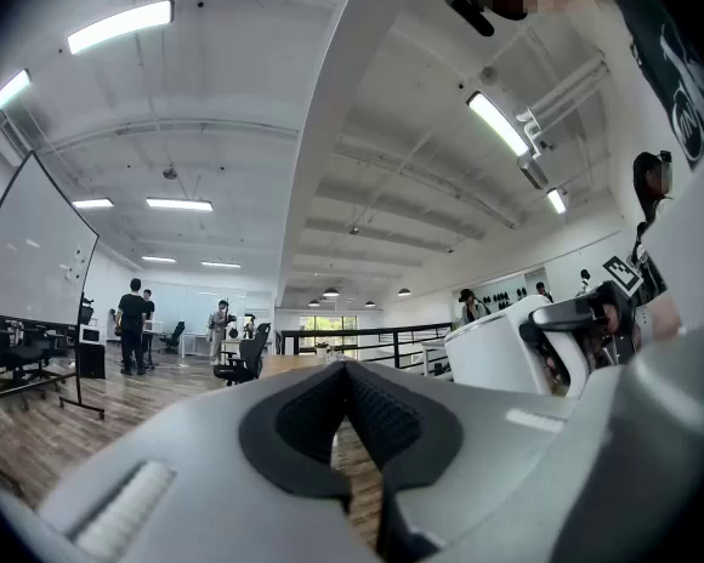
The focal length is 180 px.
(1) What's the camera-distance offset of the spot at pixel (322, 308) beyond the spot at pixel (390, 200)? Use feet. Round it.
Solution: 10 ft
(2) Can you tell me which is farther away, the spot at pixel (270, 214) or the spot at pixel (463, 251)?
Solution: the spot at pixel (463, 251)
(3) What distance separates the spot at pixel (353, 268) from the camera? Use feet. Round it.
Solution: 24 ft
(4) Which sits further from the lens, the spot at pixel (465, 255) or the spot at pixel (482, 360)?
Solution: the spot at pixel (465, 255)
